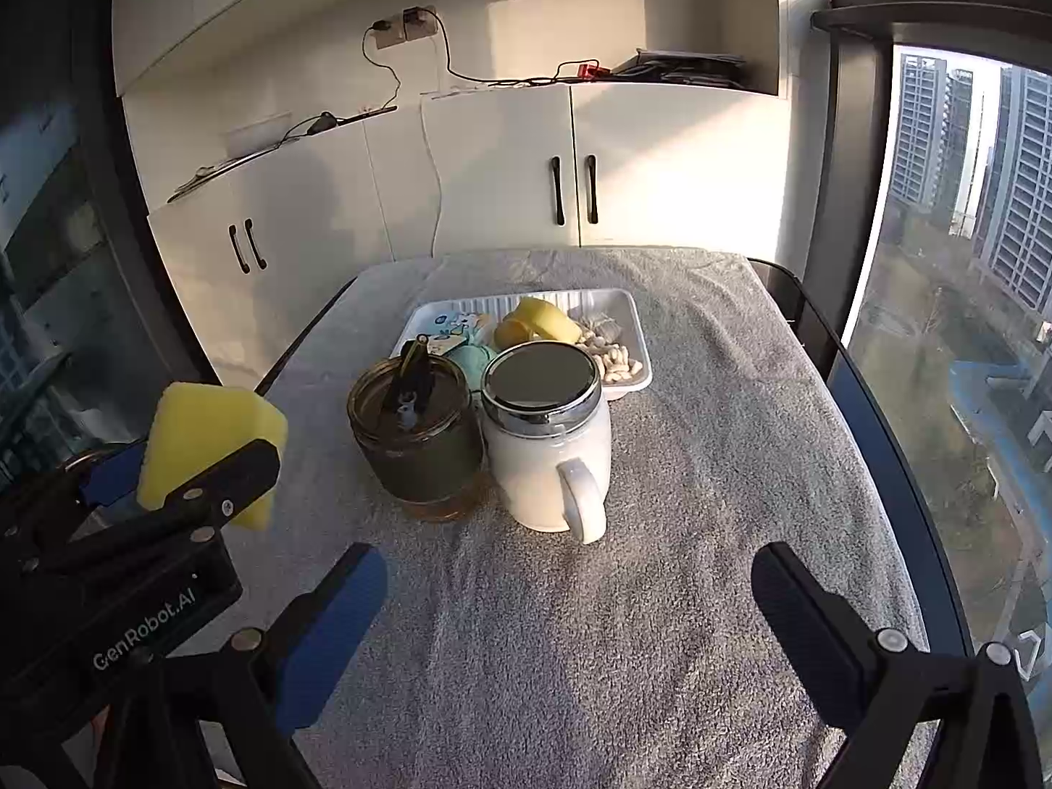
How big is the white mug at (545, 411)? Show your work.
Real size ≈ 13.6 cm
Edges: (544, 340), (548, 531)
Size in pixels = √((548 - 544)² + (531 - 340)²) = 191 px
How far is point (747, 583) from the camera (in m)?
0.280
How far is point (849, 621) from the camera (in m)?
0.069
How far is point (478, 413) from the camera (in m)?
0.297
